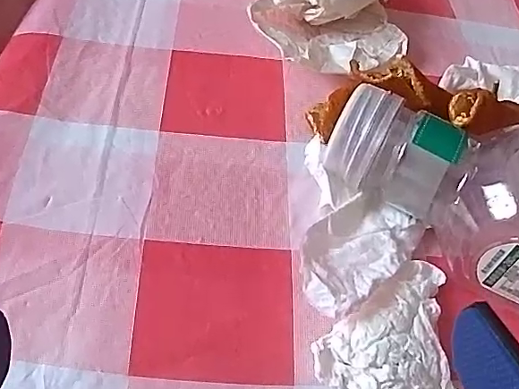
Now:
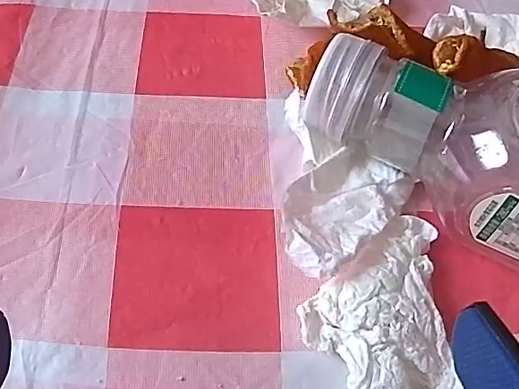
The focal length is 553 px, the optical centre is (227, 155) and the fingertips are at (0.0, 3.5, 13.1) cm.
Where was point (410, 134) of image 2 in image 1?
[422, 182]
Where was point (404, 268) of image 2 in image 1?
[413, 310]
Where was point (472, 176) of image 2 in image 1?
[481, 225]
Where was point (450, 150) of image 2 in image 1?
[461, 200]
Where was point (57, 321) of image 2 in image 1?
[79, 348]
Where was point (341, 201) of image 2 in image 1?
[356, 245]
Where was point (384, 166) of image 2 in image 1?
[397, 212]
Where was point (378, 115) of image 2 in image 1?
[396, 164]
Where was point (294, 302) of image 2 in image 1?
[308, 339]
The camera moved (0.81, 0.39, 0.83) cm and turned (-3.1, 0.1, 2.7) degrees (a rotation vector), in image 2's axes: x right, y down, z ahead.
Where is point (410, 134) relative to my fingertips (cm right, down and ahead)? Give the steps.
Same point in image 1: (422, 182)
Lens distortion: too large to triangulate
Depth by eye ≈ 18.2 cm
Right of the camera ≈ 6.2 cm
Down from the camera ≈ -0.7 cm
Offset = (right, down, depth) - fingertips = (6.2, -0.7, 18.2) - (0.0, 3.5, 13.1) = (6.2, -4.2, 5.1) cm
If I closed now, would that point be between the fingertips? no
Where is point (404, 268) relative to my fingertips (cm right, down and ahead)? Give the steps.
Same point in image 1: (413, 310)
Lens distortion: too large to triangulate
Depth by eye ≈ 17.9 cm
Right of the camera ≈ 6.0 cm
Down from the camera ≈ 3.9 cm
Offset = (right, down, depth) - fingertips = (6.0, 3.9, 17.9) - (0.0, 3.5, 13.1) = (6.0, 0.4, 4.8) cm
If I closed now, would that point be between the fingertips? no
